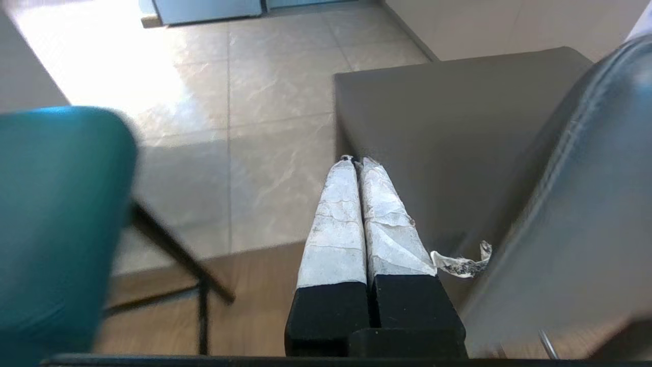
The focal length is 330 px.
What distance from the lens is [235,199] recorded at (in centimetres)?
112.0

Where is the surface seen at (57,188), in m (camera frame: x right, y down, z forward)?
(-0.264, 0.003, 0.318)

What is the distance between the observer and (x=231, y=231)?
3.390 ft

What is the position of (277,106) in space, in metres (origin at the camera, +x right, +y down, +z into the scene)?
(-0.228, -0.356, 1.482)

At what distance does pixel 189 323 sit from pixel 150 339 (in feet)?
0.313

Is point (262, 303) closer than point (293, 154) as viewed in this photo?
Yes

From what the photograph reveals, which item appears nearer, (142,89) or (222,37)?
(142,89)

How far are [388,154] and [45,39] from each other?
2.514 m

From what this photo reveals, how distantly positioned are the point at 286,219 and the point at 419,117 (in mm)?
689

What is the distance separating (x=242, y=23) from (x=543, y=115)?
205.4cm

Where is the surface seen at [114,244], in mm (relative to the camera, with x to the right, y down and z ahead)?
(-207, 57, 317)

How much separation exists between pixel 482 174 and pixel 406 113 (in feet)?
0.459

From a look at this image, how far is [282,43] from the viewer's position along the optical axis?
74.75 inches

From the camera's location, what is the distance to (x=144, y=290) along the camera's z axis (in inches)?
35.58

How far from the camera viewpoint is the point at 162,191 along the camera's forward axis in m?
1.149

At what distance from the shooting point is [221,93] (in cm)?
156.5

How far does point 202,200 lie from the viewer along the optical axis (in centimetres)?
111.8

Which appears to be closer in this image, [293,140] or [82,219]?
[82,219]

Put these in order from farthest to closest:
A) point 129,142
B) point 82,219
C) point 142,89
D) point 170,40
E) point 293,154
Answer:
point 170,40 → point 142,89 → point 293,154 → point 129,142 → point 82,219

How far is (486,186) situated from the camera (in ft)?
1.194

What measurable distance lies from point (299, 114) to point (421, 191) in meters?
1.144

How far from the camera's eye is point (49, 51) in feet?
6.139

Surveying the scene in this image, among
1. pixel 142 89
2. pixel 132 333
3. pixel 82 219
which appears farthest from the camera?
pixel 142 89
